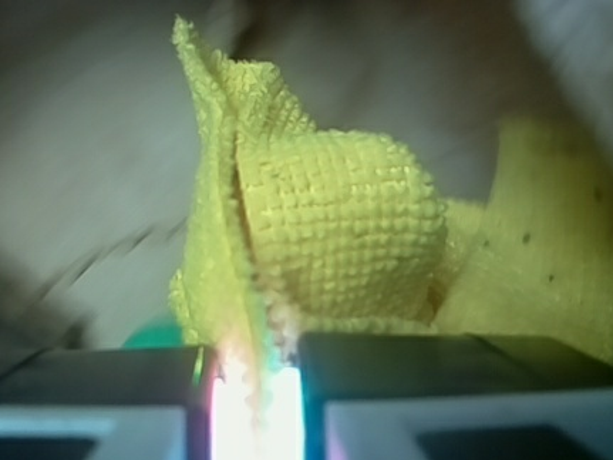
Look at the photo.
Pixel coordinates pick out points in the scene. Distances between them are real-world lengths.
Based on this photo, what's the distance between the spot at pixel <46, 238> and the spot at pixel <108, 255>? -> ~0.9 inches
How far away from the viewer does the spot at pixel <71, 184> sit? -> ~5.8 inches
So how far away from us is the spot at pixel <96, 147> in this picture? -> ~5.8 inches
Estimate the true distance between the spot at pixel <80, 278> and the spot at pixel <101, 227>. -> ~0.7 inches
